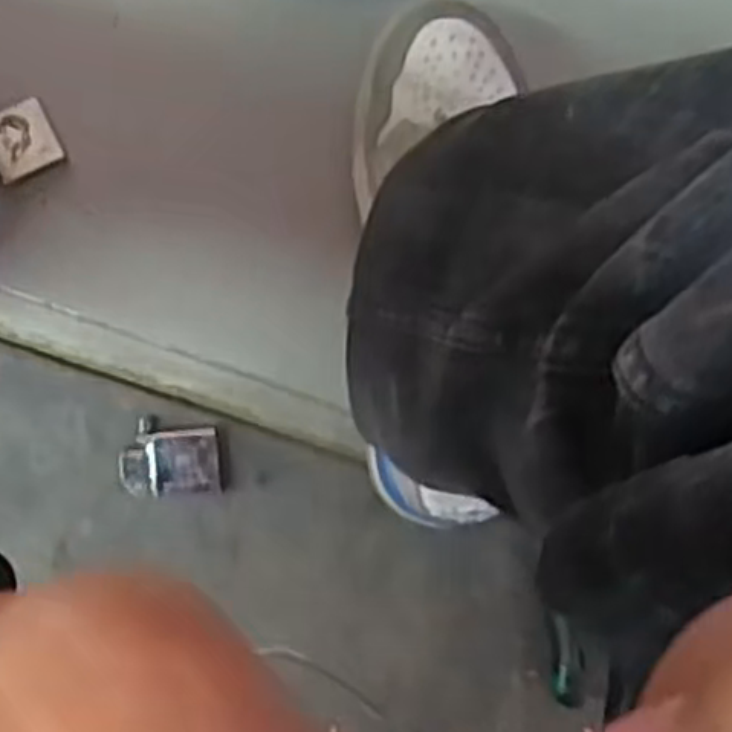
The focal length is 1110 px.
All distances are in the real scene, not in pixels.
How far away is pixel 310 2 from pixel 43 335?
0.790 ft

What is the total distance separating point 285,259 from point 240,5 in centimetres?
14.4

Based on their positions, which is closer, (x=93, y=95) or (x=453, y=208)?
(x=453, y=208)

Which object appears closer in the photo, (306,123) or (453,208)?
(453,208)

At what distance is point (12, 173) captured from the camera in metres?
0.592

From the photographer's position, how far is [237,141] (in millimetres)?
634

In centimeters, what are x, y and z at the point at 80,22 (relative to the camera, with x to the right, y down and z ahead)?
(-15.8, -19.0, 60.6)

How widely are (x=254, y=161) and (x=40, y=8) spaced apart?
0.144 meters

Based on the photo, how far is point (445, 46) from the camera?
587 mm

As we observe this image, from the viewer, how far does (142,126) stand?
0.617 m

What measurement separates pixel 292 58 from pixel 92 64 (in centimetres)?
11.3

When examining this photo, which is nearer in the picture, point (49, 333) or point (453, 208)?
point (453, 208)

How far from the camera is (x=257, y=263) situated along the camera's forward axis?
2.110 ft

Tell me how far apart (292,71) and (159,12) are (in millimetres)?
81

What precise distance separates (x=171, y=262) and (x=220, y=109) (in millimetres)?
91

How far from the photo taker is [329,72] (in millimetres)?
637

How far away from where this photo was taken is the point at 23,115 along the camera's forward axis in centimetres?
59.0

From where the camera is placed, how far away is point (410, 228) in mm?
459

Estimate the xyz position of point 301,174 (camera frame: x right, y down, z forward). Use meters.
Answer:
(-0.038, -0.111, 0.644)

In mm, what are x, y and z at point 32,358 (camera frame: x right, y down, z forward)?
(-182, -4, 593)

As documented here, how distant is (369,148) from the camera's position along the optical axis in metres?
0.598
